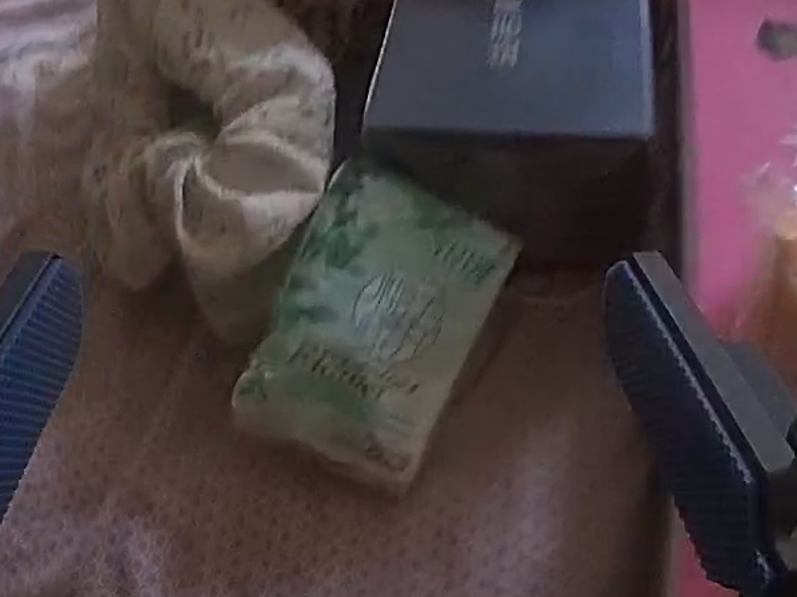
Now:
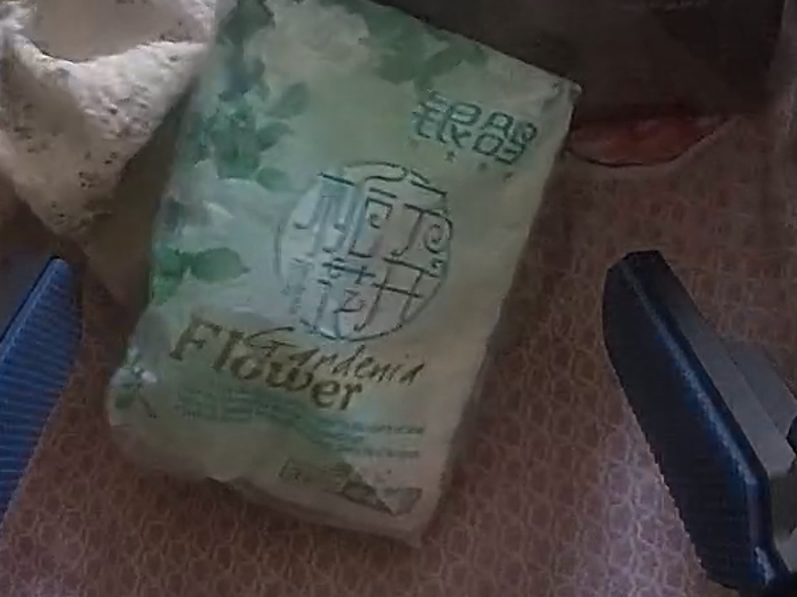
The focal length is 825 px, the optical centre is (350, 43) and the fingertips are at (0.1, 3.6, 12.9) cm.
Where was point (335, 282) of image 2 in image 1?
[382, 329]
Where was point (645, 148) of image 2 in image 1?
[557, 287]
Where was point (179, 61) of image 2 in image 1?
[305, 203]
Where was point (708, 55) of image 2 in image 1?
[598, 238]
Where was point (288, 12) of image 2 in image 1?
[371, 184]
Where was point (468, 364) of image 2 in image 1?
[442, 391]
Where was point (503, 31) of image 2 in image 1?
[483, 208]
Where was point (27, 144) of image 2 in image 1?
[198, 236]
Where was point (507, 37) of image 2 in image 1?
[485, 212]
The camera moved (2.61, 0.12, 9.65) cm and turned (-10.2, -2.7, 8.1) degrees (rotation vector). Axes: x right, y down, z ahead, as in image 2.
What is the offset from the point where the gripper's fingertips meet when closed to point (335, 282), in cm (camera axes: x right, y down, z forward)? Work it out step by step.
Match in image 1: (382, 329)
Lens distortion: too large to triangulate
Estimated depth: about 10.2 cm
Right of the camera = (x - centre x) * depth / focal length = (335 - 350) * 10.2 / 825 = -0.2 cm
Down from the camera = (y - centre y) * depth / focal length = (282 - 43) * 10.2 / 825 = 3.0 cm
Offset = (right, down, depth) - fingertips = (-0.2, 3.0, 10.2) - (0.1, 3.6, 12.9) = (-0.3, -0.6, -2.7) cm
If I closed now, would that point be between the fingertips? maybe
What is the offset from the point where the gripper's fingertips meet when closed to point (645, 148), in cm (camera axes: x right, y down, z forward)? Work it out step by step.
Match in image 1: (557, 287)
Lens distortion: too large to triangulate
Estimated depth: about 14.2 cm
Right of the camera: about 5.4 cm
Down from the camera: about 1.9 cm
Offset = (right, down, depth) - fingertips = (5.4, 1.9, 14.2) - (0.1, 3.6, 12.9) = (5.3, -1.7, 1.3) cm
If I closed now, would that point be between the fingertips? no
